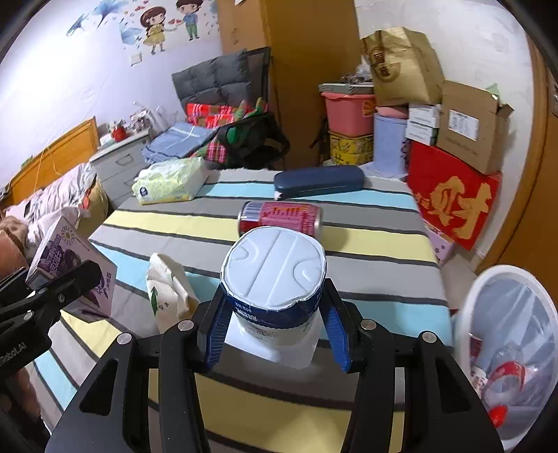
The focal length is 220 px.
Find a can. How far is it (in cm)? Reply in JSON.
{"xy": [303, 217], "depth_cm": 20.7}
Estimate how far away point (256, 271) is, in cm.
8.8
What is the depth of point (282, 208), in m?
0.219
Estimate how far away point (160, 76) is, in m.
1.050
